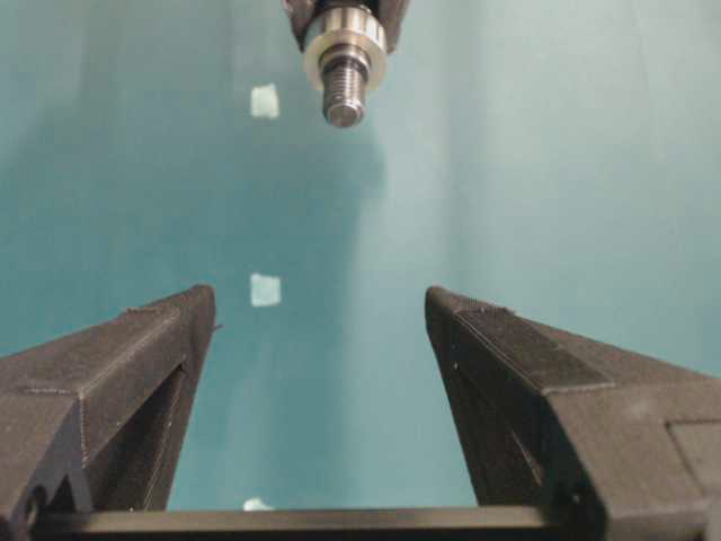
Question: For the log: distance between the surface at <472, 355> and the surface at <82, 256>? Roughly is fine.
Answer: 8 in

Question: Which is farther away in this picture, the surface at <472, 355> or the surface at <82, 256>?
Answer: the surface at <82, 256>

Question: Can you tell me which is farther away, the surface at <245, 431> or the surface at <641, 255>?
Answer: the surface at <641, 255>

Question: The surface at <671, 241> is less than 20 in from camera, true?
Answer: yes

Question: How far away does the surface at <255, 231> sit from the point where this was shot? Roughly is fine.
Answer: 11 in

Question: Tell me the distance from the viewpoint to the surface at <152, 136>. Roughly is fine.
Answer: 11 in

